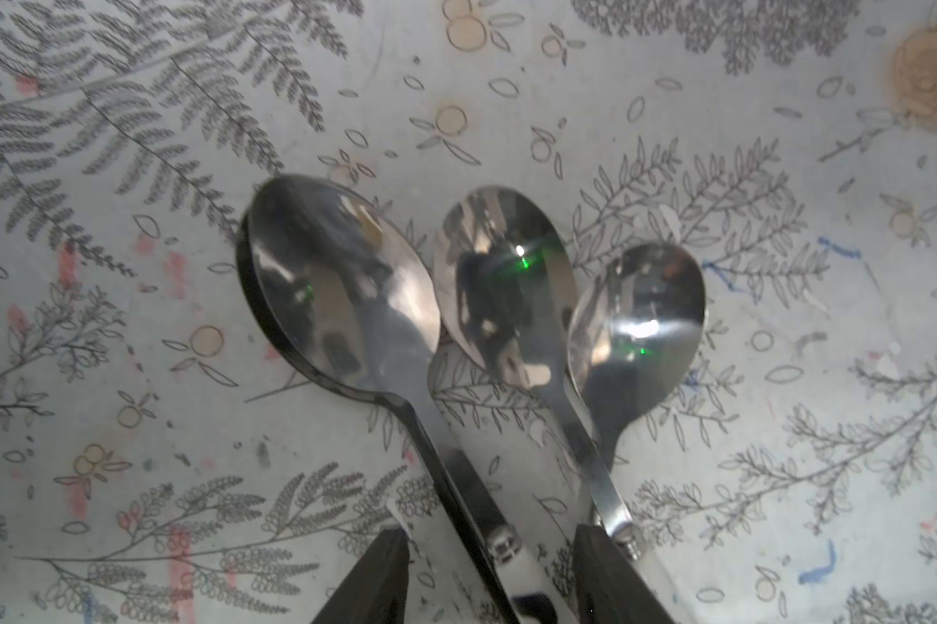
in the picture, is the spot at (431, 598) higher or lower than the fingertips Lower.
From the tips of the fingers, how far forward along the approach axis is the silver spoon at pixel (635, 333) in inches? 0.8 in.
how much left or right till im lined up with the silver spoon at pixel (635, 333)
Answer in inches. 1.5 in right.
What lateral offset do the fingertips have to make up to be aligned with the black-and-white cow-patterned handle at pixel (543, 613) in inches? 0.5 in right.
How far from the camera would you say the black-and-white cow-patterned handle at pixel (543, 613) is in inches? 3.5 in.
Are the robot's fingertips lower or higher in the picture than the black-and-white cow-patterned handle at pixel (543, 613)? Higher.
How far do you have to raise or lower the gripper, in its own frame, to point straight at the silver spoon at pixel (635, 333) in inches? 1.8 in up.
